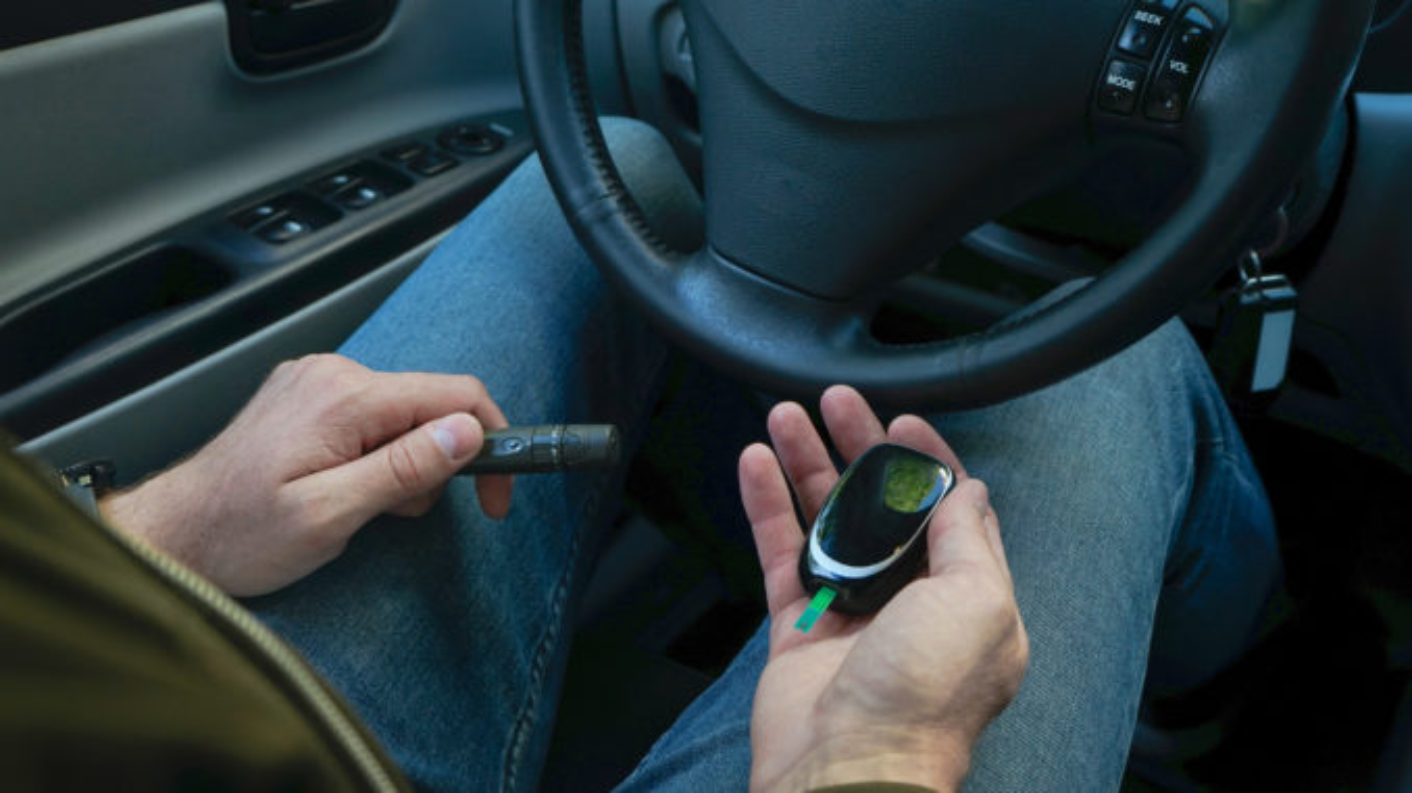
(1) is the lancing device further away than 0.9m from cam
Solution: No.
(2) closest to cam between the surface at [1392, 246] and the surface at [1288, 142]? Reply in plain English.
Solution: The surface at [1288, 142] sits closer.
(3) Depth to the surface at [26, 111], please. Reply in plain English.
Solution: Estimated at 0.862m.
